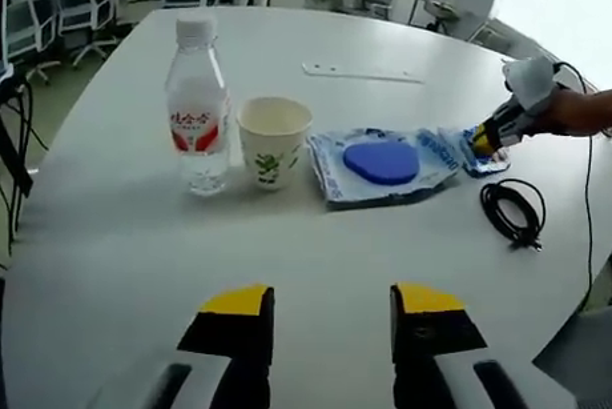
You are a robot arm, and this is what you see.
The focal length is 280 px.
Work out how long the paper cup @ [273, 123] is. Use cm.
9.2 centimeters
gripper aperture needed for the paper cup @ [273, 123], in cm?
6.1 centimeters
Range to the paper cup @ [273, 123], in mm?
292 millimeters
